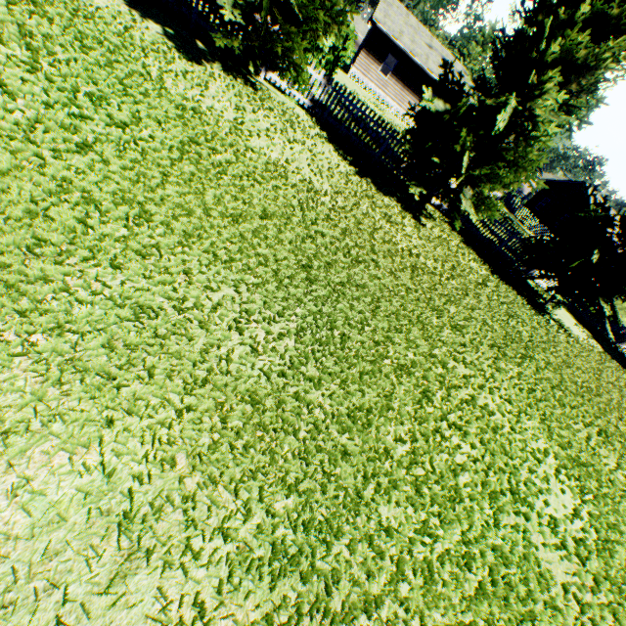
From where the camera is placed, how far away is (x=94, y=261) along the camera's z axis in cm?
301

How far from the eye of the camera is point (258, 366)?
3334 millimetres

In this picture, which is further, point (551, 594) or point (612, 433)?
point (612, 433)

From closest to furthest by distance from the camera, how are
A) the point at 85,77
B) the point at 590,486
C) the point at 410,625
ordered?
the point at 410,625
the point at 85,77
the point at 590,486

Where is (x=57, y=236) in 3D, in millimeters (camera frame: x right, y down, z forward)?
(-2373, -712, 2904)

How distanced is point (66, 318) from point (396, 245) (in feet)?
23.0

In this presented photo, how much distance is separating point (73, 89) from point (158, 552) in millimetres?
5772

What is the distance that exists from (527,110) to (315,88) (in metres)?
6.59

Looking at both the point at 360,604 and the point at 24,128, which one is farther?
the point at 24,128

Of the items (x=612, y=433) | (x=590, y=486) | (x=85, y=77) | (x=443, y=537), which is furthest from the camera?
(x=612, y=433)

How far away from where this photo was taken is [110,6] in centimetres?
720

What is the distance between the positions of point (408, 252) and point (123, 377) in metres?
7.29

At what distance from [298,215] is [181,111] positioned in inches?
118

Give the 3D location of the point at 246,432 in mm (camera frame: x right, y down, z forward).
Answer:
(-588, 1068, 2789)

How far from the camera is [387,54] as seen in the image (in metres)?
27.0

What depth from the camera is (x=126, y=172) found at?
3953mm

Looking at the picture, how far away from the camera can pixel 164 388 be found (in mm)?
2582

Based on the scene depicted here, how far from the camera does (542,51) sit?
7.54m

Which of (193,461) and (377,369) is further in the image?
(377,369)

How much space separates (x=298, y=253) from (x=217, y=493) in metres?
3.56

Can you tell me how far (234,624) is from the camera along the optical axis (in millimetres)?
1998

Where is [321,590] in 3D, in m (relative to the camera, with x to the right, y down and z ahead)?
(0.06, 2.11, 2.38)

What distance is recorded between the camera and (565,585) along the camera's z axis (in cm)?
379
